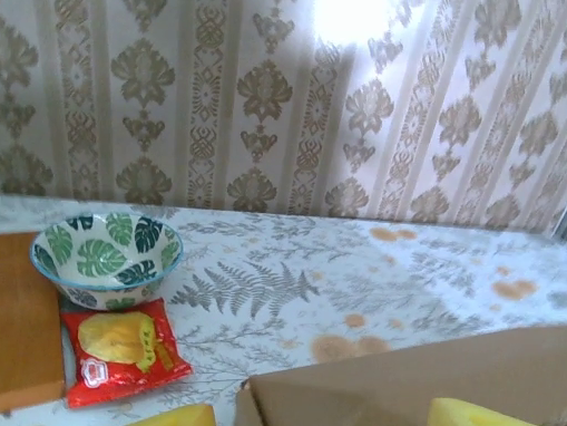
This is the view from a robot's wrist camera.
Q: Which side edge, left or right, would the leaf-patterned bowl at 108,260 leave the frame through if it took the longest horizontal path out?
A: right
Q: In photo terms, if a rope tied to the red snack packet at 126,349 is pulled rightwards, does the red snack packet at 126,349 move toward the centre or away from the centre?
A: toward the centre
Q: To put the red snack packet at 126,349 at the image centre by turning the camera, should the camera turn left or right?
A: left
